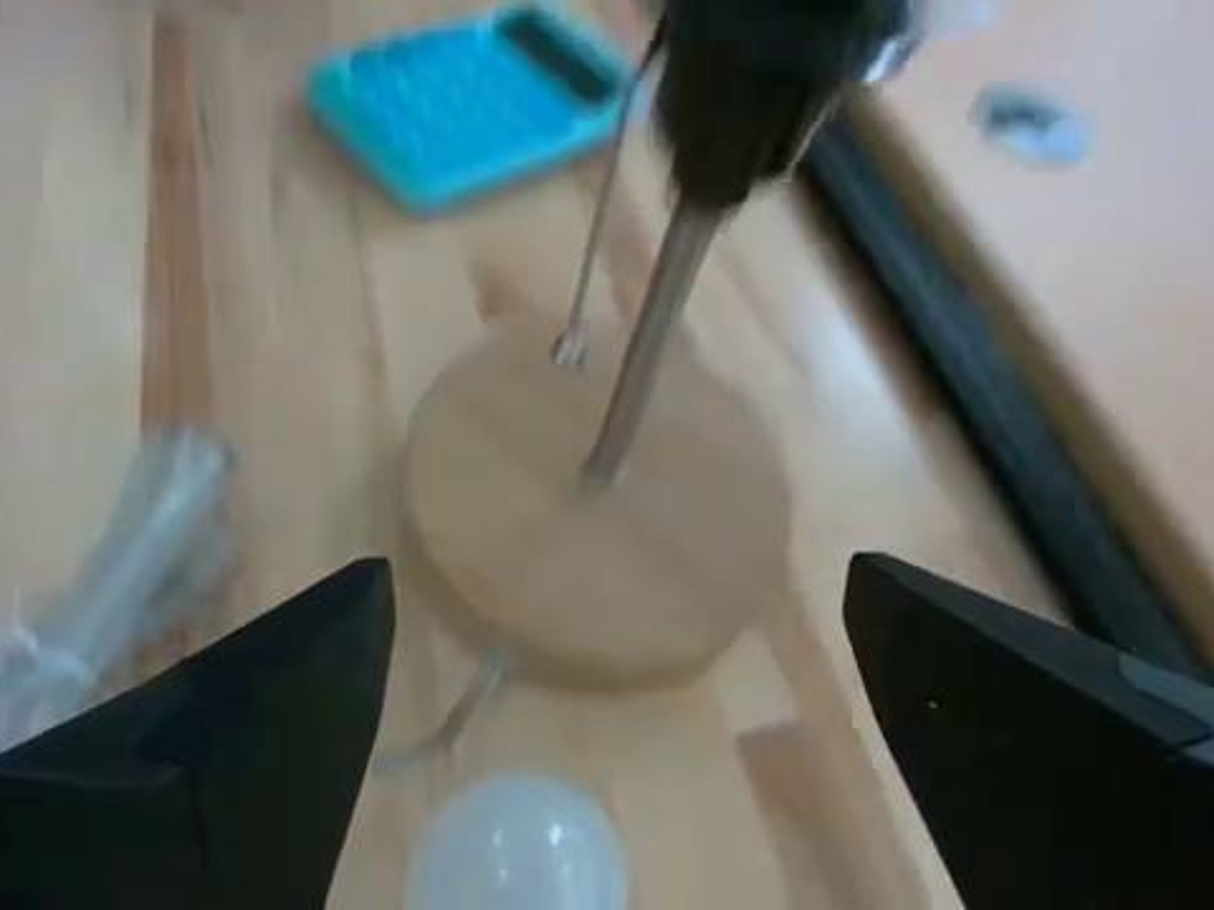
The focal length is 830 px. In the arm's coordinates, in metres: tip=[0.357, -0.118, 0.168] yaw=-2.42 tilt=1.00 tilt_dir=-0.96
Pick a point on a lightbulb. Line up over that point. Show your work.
Lightbulb: pixel (514, 850)
Spot straight below the gripper: (511, 839)
Error right in the image: about 0.001 m
Error up in the image: about -0.002 m
Image right, in the arm's axes = (cos(yaw), sin(yaw)) = (cos(-2.42), sin(-2.42)) = (-0.751, -0.661)
Image up, in the arm's axes = (-sin(yaw), cos(yaw)) = (0.661, -0.751)
Move = error right * image right + error up * image up = 0.001 * (-0.751, -0.661) + (-0.002) * (0.661, -0.751) = (-0.002, 0.001) m
New position = tip + move = (0.357, -0.118) + (-0.002, 0.001) = (0.355, -0.117) m
Distance to move = sqrt((-0.002)^2 + 0.001^2) = 0.002 m
Lined up before moving (within 0.02 m)? 0.002 < 0.02, so yes
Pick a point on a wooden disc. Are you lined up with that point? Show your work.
Wooden disc: pixel (595, 537)
Spot straight below the gripper: (511, 839)
Error right in the image: about 0.024 m
Error up in the image: about 0.094 m
Image right, in the arm's axes = (cos(yaw), sin(yaw)) = (cos(-2.42), sin(-2.42)) = (-0.751, -0.661)
Image up, in the arm's axes = (-sin(yaw), cos(yaw)) = (0.661, -0.751)
Move = error right * image right + error up * image up = 0.024 * (-0.751, -0.661) + 0.094 * (0.661, -0.751) = (0.044, -0.086) m
New position = tip + move = (0.357, -0.118) + (0.044, -0.086) = (0.401, -0.204) m
Distance to move = sqrt(0.044^2 + (-0.086)^2) = 0.097 m
Lined up (within 0.02 m)? 0.097 >= 0.02, so no
